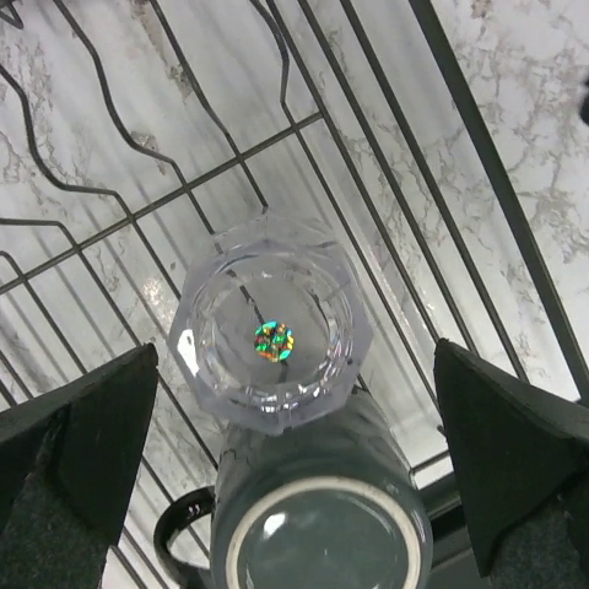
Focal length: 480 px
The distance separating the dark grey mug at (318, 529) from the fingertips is 2.7 inches.
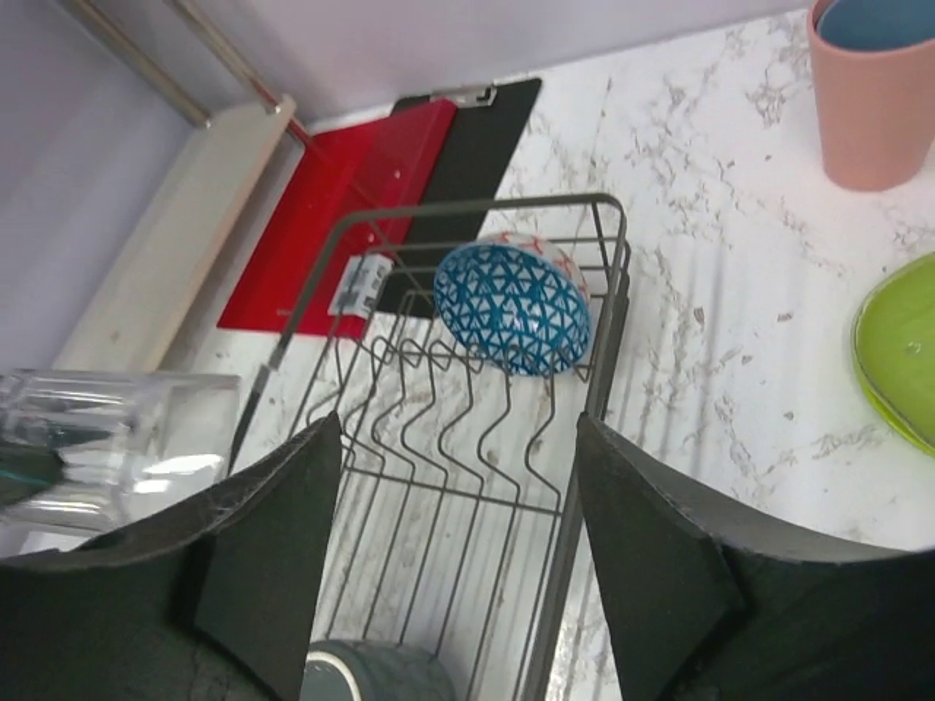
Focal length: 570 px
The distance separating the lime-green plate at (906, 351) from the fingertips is 12.8 inches.
